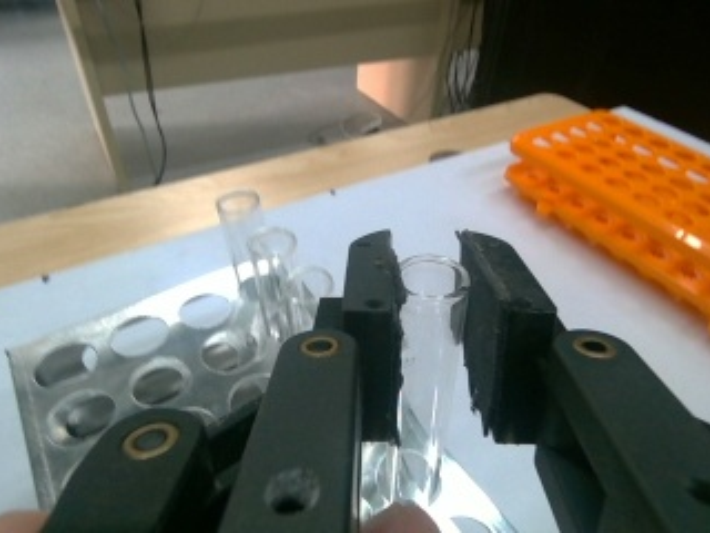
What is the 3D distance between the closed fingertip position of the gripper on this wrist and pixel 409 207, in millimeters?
266

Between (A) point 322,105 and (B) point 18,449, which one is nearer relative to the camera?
(B) point 18,449

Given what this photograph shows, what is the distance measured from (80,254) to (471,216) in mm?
282

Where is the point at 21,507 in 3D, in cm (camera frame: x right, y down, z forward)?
(-13.2, 9.6, 19.6)

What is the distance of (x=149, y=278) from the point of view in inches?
11.77

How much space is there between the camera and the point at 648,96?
1.110m

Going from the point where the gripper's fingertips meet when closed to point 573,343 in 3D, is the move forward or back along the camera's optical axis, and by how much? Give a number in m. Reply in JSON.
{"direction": "back", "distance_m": 0.038}

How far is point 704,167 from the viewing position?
34.6 centimetres

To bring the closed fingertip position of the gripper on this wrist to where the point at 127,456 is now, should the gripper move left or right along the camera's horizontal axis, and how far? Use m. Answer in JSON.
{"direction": "left", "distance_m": 0.042}

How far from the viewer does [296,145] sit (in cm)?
183.1

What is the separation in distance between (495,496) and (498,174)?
0.931 feet

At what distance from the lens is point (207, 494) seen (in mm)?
62

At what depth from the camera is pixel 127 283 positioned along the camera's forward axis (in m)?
0.296

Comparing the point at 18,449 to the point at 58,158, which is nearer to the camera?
the point at 18,449

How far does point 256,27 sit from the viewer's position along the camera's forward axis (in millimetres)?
1407

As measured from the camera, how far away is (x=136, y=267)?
0.307 m

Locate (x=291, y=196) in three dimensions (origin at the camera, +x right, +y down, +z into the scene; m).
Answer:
(-0.053, -0.059, 0.411)

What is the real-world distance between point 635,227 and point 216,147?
1701mm

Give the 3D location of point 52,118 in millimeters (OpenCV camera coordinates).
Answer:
(-1216, -594, 1982)

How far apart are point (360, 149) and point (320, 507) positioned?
455mm

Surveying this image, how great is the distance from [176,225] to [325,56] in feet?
4.453

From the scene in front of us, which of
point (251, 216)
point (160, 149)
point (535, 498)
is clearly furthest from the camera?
point (160, 149)

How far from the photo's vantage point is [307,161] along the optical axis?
45.9cm

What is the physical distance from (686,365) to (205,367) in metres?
0.262

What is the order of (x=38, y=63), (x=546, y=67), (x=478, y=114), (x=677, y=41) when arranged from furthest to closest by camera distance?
(x=38, y=63)
(x=546, y=67)
(x=677, y=41)
(x=478, y=114)

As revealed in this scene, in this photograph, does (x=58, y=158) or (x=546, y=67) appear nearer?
(x=546, y=67)

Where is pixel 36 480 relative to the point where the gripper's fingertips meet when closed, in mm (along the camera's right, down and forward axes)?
(-102, 56, 23)
